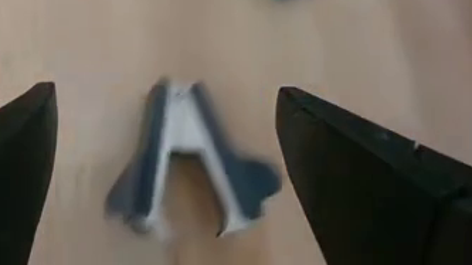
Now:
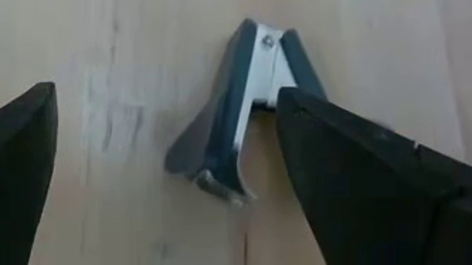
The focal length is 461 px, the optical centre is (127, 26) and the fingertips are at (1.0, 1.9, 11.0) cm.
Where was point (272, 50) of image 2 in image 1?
[183, 102]
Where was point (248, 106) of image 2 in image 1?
[167, 155]
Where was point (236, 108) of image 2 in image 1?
[157, 157]
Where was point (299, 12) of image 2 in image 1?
[205, 64]
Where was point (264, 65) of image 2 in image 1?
[177, 117]
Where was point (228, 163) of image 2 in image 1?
[156, 206]
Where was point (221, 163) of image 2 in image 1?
[150, 206]
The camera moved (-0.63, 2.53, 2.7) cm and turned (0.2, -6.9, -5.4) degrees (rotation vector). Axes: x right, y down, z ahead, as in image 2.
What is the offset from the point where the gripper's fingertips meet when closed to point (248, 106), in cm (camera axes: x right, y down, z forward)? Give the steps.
Same point in image 1: (167, 155)
Lens distortion: small
With the camera's turn undone = (167, 155) rotated by (-0.2, 6.9, 5.4) degrees = (211, 165)
Shift in y = 165 - 106 = 59 px
Pixels from centre = 165 - 26 = 139 px
Depth = (focal length * move down - pixels from centre * move ahead) / shift = (461 * 2.53 - 139 * 2.7) / 59 = (1166.33 - 375.3) / 59 = 791.03 / 59 = 13.4 cm
Right of the camera = (x - centre x) * depth / focal length = (248 - 127) * 13.4 / 461 = 3.5 cm
Down from the camera = (y - centre y) * depth / focal length = (106 - 26) * 13.4 / 461 = 2.3 cm
From the fingertips = (right, down, depth) - fingertips = (3.5, 2.3, 13.4) - (1.0, 1.9, 11.0) = (2.5, 0.4, 2.4) cm
Between the fingers? no
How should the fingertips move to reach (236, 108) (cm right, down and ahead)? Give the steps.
Same point in image 1: (157, 157)
Lens distortion: small
With the camera's turn undone = (157, 157) rotated by (-0.2, 6.9, 5.4) degrees = (201, 165)
Shift in y = 165 - 108 = 57 px
Pixels from centre = 165 - 26 = 139 px
Depth = (focal length * move down - pixels from centre * move ahead) / shift = (461 * 2.53 - 139 * 2.7) / 57 = (1166.33 - 375.3) / 57 = 791.03 / 57 = 13.9 cm
Right of the camera = (x - centre x) * depth / focal length = (236 - 127) * 13.9 / 461 = 3.3 cm
Down from the camera = (y - centre y) * depth / focal length = (108 - 26) * 13.9 / 461 = 2.5 cm
From the fingertips = (right, down, depth) - fingertips = (3.3, 2.5, 13.9) - (1.0, 1.9, 11.0) = (2.3, 0.6, 2.9) cm
Between the fingers? no
